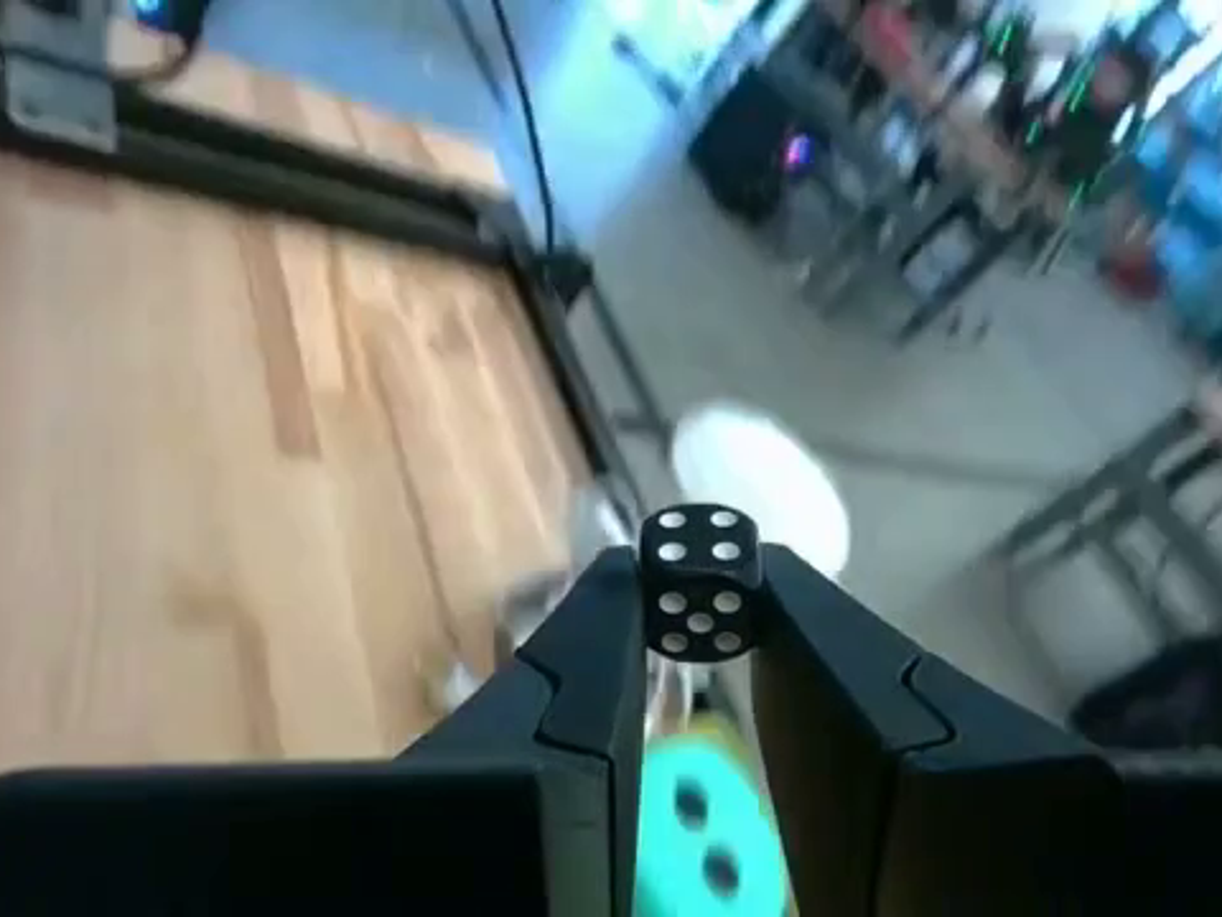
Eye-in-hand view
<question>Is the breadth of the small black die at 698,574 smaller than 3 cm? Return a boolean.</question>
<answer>true</answer>
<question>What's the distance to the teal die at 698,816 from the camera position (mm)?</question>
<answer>343 mm</answer>
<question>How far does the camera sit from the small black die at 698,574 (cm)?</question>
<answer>9.7 cm</answer>
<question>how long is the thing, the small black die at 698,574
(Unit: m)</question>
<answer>0.019 m</answer>
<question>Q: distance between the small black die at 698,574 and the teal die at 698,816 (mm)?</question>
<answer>282 mm</answer>
